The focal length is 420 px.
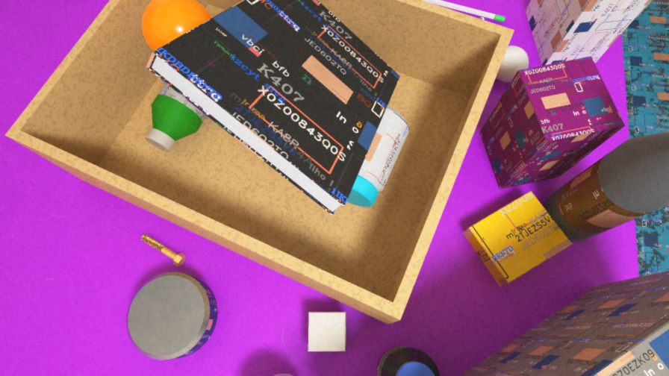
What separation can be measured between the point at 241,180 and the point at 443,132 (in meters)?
0.249

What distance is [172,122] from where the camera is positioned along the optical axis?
1.563ft

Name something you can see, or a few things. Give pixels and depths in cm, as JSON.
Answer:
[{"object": "box", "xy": [549, 121], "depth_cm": 37.2}, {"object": "ball", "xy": [512, 63], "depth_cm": 49.7}, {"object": "block", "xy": [327, 331], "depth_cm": 40.8}, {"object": "can", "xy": [171, 316], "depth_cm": 42.0}]

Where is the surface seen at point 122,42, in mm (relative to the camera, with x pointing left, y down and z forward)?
(238, -164, 474)

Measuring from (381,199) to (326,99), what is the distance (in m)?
0.182

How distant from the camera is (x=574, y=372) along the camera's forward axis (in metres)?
0.256

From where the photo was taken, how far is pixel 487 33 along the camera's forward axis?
0.421 metres

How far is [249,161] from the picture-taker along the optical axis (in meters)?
0.508

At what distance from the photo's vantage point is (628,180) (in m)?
0.334

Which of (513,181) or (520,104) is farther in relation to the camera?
(513,181)

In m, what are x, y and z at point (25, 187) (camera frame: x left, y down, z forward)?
(0.375, 0.000, 0.512)

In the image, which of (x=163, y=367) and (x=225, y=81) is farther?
(x=163, y=367)

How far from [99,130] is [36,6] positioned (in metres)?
0.270

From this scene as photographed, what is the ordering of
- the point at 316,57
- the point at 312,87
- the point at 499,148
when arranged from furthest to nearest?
the point at 499,148, the point at 316,57, the point at 312,87

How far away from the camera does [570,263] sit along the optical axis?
456 millimetres

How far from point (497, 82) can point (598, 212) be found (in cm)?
21.9

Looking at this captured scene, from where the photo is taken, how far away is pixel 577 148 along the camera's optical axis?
40.1 centimetres

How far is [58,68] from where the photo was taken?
1.386ft
